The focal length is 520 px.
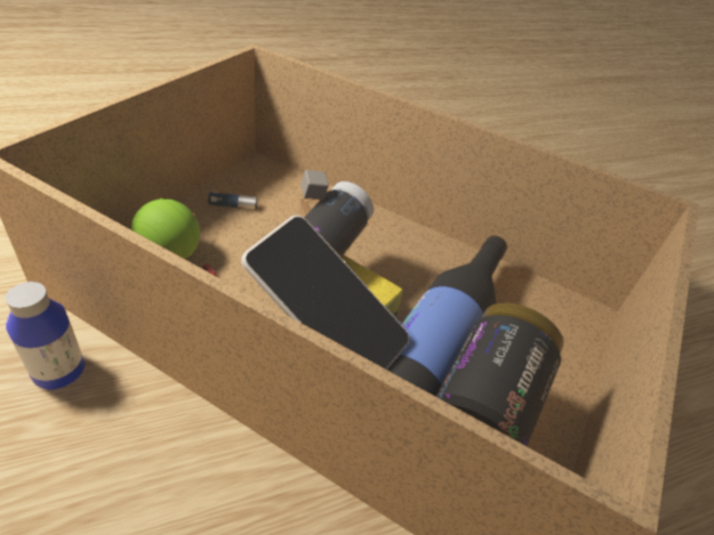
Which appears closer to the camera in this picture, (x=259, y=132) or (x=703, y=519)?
(x=703, y=519)

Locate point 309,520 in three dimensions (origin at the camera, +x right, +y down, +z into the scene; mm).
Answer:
(-40, 212, 436)

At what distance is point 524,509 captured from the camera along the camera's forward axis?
339mm

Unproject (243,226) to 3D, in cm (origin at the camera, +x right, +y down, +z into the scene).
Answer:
(-15.3, -5.5, 70.3)

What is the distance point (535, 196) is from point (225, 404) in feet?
1.415

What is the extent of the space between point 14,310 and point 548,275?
0.599 m

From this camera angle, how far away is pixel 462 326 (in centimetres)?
51.9

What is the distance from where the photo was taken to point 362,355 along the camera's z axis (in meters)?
0.456

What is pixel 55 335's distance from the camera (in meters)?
0.459

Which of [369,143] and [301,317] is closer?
[301,317]

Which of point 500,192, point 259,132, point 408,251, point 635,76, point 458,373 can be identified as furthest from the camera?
point 635,76

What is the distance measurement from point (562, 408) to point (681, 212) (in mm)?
248

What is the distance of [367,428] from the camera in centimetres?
38.4

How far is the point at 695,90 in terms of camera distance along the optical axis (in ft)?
4.295

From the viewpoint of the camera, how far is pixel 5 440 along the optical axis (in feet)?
1.490

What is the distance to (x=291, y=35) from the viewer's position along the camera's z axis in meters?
1.257
